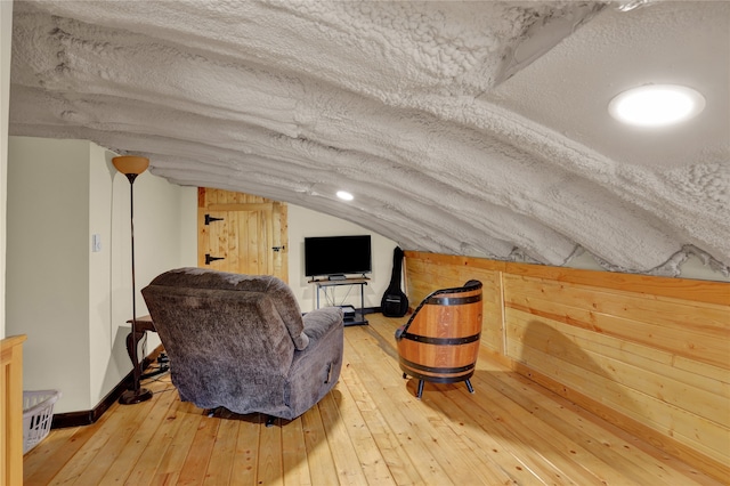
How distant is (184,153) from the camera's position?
2.91m

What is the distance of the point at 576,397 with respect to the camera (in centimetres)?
274

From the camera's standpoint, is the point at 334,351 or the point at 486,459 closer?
the point at 486,459

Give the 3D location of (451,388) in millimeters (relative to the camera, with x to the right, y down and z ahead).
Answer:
(701, 1184, 3109)

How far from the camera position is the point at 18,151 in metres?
2.50

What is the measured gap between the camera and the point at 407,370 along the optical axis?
295 cm

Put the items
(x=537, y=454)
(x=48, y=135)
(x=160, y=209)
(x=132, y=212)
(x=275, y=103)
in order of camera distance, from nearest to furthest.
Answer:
(x=275, y=103)
(x=537, y=454)
(x=48, y=135)
(x=132, y=212)
(x=160, y=209)

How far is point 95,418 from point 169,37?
2.61 metres

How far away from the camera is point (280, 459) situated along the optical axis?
6.97 feet

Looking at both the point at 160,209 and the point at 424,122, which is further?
the point at 160,209

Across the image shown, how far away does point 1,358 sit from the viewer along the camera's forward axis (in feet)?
3.56

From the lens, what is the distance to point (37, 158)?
2.54m

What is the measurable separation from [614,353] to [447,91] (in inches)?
82.0

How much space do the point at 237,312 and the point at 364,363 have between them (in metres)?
1.92

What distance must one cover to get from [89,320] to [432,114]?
2635mm

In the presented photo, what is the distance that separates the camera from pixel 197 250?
5.68 m

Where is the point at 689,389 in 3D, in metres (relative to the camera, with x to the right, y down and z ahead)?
(1.70, 0.77, 2.00)

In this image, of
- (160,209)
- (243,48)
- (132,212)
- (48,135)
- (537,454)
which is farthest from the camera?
(160,209)

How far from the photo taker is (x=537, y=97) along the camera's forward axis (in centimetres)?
133

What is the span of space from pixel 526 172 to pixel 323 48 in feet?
4.17

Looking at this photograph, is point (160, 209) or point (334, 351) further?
point (160, 209)

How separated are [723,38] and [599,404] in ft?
7.72

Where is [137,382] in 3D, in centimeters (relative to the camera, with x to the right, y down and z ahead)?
(-178, 109, 298)
